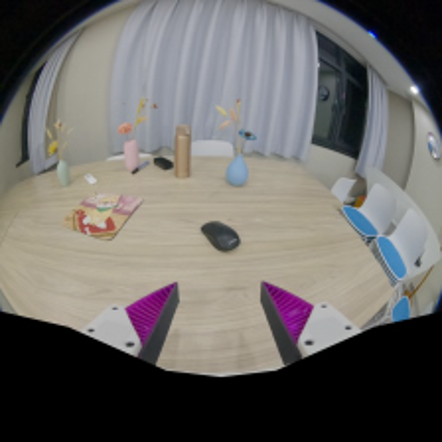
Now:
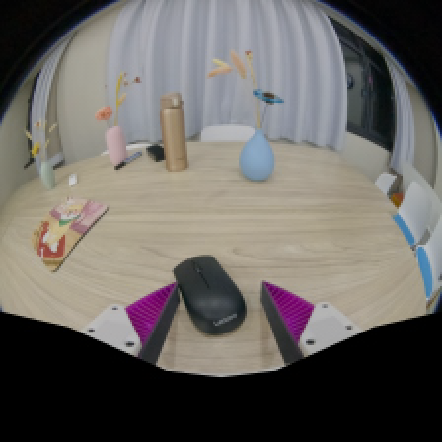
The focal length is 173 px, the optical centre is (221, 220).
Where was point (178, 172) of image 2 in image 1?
[184, 179]
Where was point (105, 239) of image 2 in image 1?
[150, 217]
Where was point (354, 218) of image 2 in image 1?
[299, 207]
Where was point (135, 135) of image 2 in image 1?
hidden
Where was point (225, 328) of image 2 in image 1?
[232, 245]
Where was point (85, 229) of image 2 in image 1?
[130, 212]
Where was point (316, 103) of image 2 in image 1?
[286, 121]
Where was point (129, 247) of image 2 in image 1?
[170, 220]
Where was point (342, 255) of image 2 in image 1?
[288, 224]
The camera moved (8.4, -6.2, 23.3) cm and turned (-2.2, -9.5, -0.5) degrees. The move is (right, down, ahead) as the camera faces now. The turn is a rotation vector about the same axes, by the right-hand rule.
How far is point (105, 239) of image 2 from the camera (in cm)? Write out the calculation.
Same point in image 1: (150, 217)
Lens distortion: too large to triangulate
Depth ≈ 25.5 cm
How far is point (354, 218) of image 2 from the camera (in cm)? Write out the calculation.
Same point in image 1: (299, 207)
Lens distortion: too large to triangulate
Depth ≈ 30.8 cm
